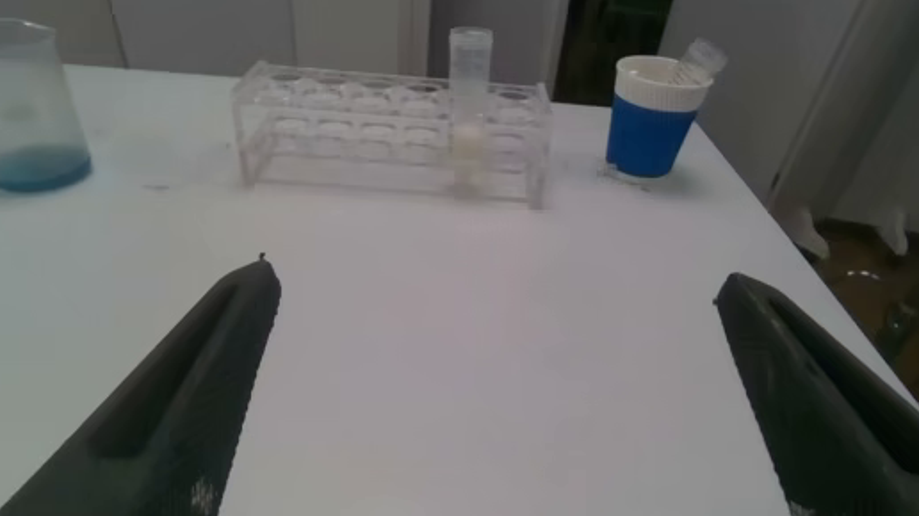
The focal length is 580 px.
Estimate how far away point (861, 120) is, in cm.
157.6
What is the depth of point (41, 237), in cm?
38.7
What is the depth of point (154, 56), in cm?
132.6
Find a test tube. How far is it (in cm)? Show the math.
Pixel: (472, 40)
Endpoints: (471, 27), (471, 184)
Apparent span = 184 - 27 = 157 px
Actual span: about 11.3 cm
Distance from the camera = focal length * actual span / apparent span = 580 * 11.3 / 157 = 41.7 cm
